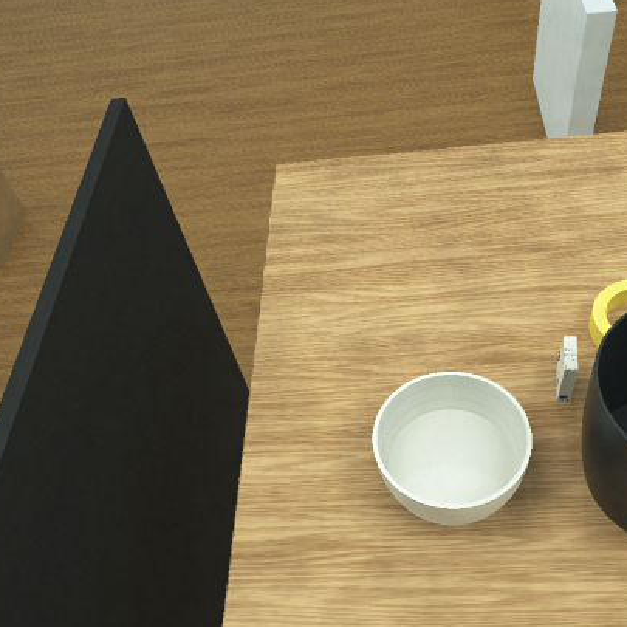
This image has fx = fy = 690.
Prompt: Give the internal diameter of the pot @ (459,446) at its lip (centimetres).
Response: 13 centimetres

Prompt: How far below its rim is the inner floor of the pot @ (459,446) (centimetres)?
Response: 5 centimetres

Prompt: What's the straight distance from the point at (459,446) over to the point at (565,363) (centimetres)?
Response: 13 centimetres

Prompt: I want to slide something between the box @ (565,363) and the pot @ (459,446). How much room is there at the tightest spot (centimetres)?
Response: 6 centimetres

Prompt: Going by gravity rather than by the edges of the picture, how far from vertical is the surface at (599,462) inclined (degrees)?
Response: 4°

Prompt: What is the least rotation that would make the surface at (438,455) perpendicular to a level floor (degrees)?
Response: 90°

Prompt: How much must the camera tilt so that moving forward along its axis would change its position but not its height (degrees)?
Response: 48°

